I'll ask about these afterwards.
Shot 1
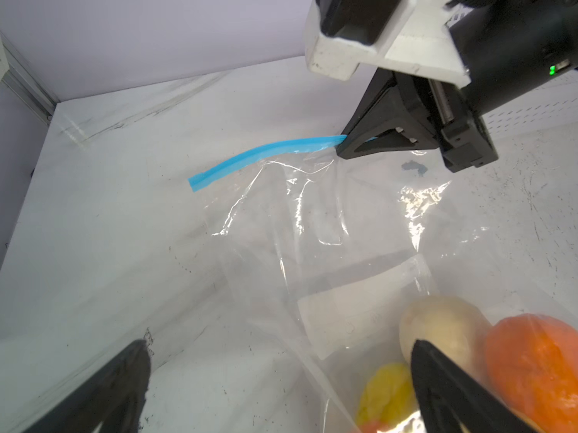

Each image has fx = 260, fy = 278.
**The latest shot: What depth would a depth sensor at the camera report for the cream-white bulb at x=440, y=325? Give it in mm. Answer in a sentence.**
The depth is 206 mm.

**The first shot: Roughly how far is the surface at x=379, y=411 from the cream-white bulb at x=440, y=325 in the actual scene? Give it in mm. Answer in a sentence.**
They're about 75 mm apart.

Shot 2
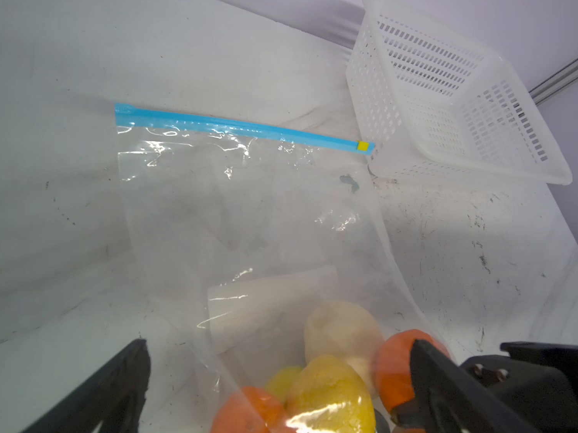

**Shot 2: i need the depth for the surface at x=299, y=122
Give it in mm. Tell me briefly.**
Approximately 360 mm.

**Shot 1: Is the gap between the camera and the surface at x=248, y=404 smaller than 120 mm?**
No

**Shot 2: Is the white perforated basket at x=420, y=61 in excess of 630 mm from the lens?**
No

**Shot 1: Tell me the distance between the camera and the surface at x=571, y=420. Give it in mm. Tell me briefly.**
Somewhere near 153 mm.

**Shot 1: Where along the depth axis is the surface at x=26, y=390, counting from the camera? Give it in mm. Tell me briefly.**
Somewhere near 245 mm.

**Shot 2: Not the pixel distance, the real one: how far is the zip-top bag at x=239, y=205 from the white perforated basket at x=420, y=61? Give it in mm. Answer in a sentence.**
I'd say 418 mm.

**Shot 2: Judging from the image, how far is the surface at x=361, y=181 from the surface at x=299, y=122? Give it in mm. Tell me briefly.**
About 117 mm apart.

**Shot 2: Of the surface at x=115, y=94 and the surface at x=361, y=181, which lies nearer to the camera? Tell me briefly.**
the surface at x=115, y=94

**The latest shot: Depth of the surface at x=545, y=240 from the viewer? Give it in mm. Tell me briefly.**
Roughly 525 mm.

